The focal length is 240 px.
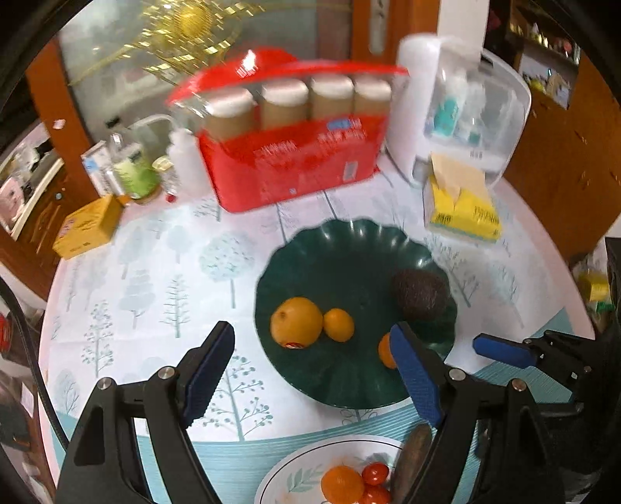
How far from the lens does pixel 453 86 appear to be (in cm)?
29.6

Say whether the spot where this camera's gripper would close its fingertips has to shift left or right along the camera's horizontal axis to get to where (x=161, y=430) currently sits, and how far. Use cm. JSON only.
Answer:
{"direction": "left", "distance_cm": 4.2}

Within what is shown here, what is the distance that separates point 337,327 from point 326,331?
0.013 metres

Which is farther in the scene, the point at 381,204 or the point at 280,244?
the point at 381,204

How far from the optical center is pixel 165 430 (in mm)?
46

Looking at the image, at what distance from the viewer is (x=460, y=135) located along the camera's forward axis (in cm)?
31.6

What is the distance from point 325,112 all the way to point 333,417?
1.185ft

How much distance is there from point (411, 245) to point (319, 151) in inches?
7.16

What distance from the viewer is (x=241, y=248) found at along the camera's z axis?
1.088 ft

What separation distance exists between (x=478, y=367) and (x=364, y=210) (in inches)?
11.49

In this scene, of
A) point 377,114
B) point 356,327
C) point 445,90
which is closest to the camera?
point 356,327

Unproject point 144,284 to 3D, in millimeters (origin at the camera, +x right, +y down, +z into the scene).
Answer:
(-248, 33, 297)

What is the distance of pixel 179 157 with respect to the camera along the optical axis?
32.9cm

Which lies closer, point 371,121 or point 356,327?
point 356,327

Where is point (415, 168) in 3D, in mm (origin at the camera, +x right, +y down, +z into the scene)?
(189, -168, 369)

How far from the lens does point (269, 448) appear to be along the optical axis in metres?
0.191

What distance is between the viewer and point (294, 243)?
30.7 cm

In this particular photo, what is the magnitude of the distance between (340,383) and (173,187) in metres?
0.438

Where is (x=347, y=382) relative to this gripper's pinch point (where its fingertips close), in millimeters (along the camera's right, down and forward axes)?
(40, 88, 92)

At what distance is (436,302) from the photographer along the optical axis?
0.742ft

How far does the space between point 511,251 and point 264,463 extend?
19.72 inches

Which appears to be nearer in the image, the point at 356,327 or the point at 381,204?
the point at 356,327

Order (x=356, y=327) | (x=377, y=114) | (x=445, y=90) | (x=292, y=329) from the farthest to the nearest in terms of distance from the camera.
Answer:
(x=445, y=90) → (x=377, y=114) → (x=356, y=327) → (x=292, y=329)

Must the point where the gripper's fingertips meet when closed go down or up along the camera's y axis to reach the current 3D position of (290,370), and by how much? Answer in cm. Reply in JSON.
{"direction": "down", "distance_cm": 7.3}

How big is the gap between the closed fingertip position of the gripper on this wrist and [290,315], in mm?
96

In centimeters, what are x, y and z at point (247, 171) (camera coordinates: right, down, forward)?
(-8.1, -12.1, 29.3)

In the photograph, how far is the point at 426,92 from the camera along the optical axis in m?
0.252
